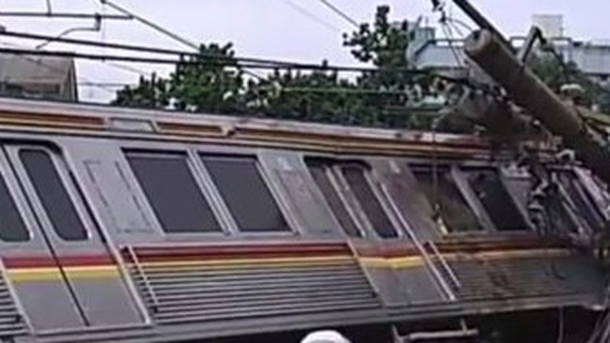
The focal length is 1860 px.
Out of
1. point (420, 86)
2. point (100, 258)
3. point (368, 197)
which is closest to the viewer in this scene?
point (100, 258)

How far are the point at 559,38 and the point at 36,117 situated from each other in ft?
50.6

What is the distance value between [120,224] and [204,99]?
47.5ft

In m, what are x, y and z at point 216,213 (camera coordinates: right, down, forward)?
(-0.63, 0.30, 13.19)

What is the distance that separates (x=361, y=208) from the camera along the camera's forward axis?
14.7m

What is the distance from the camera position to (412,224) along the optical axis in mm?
15022

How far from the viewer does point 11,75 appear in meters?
33.0

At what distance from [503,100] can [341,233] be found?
2.60m

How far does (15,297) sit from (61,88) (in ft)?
45.4

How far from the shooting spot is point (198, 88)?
27.6 metres

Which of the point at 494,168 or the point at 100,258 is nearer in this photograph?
the point at 100,258

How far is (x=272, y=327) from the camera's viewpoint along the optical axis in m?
12.9

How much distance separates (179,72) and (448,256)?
12871 millimetres

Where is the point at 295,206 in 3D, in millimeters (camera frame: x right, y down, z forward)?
(-73, 261, 13961)

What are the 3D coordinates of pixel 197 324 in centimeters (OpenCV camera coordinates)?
(-72, 101, 1235)

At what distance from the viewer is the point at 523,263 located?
632 inches

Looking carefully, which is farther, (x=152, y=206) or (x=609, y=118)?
(x=609, y=118)

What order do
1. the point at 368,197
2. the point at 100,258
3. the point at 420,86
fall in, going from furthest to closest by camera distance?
the point at 420,86, the point at 368,197, the point at 100,258

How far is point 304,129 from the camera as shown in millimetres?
14692

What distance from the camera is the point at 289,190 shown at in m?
14.1

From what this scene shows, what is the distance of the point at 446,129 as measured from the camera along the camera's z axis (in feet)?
54.4

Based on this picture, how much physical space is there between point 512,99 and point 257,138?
8.88ft
